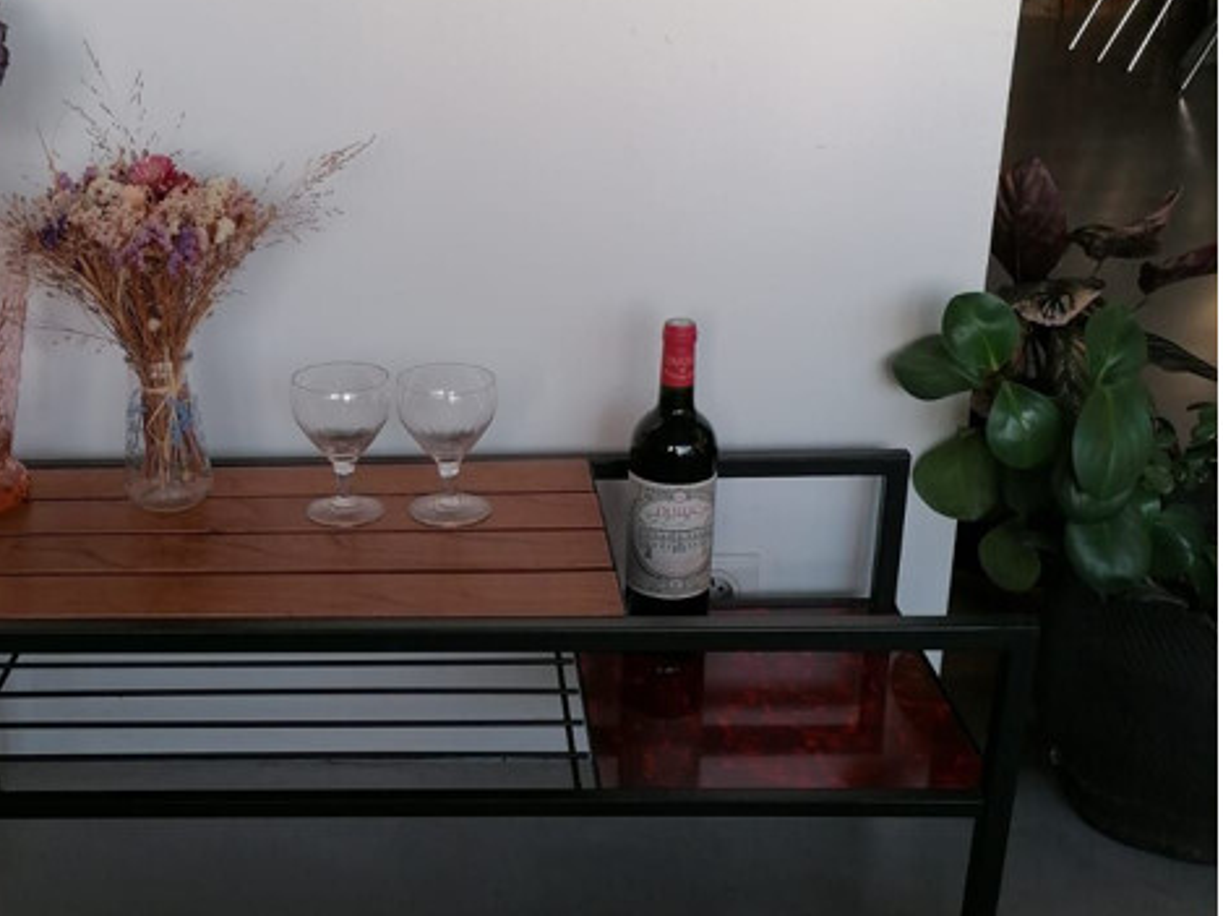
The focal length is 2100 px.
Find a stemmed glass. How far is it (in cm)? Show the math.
Location: (447, 434)
Edge pixels: (444, 361), (449, 525)
Size in the image = √((449 − 444)² + (525 − 361)²) = 164 px
Actual size ≈ 15.2 cm
Depth = focal length × actual size ÷ size in the image = 2100 × 15.2 ÷ 164 = 194.6 cm
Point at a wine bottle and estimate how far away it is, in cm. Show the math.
Location: (671, 489)
Edge pixels: (666, 611), (681, 317)
Size in the image = √((681 − 666)² + (611 − 317)²) = 294 px
Actual size ≈ 27.3 cm
Depth = focal length × actual size ÷ size in the image = 2100 × 27.3 ÷ 294 = 195.0 cm
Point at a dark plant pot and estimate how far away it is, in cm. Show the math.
Location: (1133, 718)
Edge pixels: (1078, 580), (1177, 857)
Size in the image = √((1177 − 1078)² + (857 − 580)²) = 294 px
Actual size ≈ 29.1 cm
Depth = focal length × actual size ÷ size in the image = 2100 × 29.1 ÷ 294 = 207.9 cm
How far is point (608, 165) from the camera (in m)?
2.028
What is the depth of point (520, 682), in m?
2.201
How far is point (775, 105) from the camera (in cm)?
200.5
